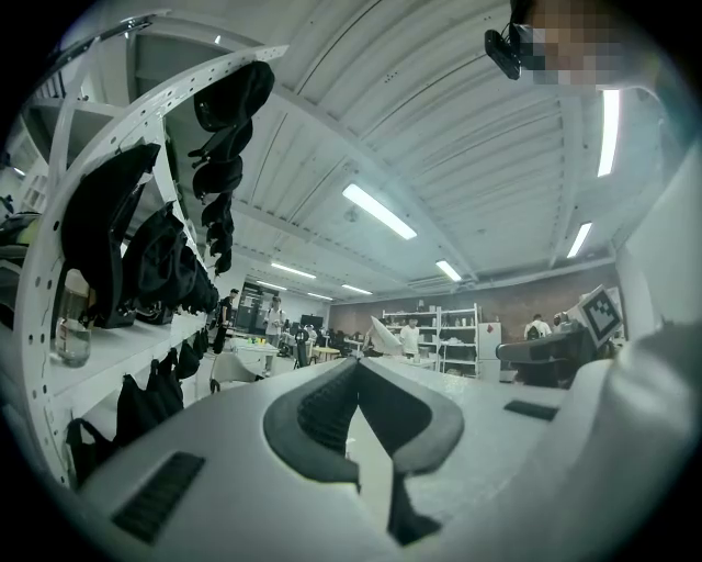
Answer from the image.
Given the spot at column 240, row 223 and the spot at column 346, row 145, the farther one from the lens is the spot at column 240, row 223.
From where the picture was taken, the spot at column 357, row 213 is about 1.9 m away.
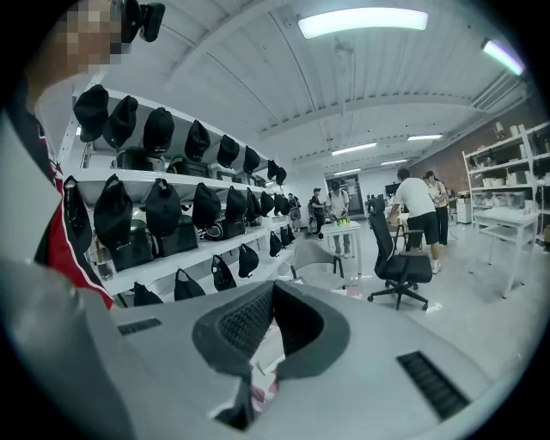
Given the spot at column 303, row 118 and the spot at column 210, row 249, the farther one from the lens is the spot at column 303, row 118.
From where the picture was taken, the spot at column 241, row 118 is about 1.9 m away.
